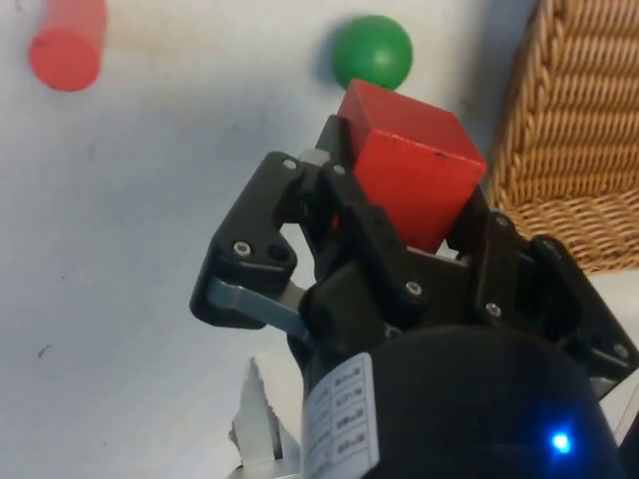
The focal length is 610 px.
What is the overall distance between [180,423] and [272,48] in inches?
13.50

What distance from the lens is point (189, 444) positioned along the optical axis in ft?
1.826

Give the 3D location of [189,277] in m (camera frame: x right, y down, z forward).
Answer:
(-0.093, 0.020, 0.429)

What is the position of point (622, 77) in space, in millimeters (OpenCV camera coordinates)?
(189, -109, 385)

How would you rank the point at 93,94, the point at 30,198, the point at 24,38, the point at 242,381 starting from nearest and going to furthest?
the point at 24,38 → the point at 93,94 → the point at 30,198 → the point at 242,381

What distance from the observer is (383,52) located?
0.310 meters

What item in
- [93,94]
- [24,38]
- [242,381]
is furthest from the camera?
[242,381]

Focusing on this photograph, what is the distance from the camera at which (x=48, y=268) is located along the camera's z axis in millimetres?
398

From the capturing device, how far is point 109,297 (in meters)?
0.425

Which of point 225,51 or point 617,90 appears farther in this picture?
point 617,90

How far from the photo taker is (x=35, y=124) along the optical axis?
1.099 feet

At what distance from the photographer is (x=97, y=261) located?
40.3 centimetres

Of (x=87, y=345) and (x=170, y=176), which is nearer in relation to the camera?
(x=170, y=176)

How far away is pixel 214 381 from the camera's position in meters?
0.507

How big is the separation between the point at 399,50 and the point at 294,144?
0.094 m

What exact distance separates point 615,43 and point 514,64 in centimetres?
6.1

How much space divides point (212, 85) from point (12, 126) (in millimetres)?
110

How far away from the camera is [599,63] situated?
1.227 feet

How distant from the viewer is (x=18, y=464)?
0.521 m

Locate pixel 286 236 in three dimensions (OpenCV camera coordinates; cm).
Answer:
(-2.5, -1.0, 42.9)

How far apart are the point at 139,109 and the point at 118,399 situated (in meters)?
0.259

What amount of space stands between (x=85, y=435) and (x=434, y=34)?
0.418 meters

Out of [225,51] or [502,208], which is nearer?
[225,51]
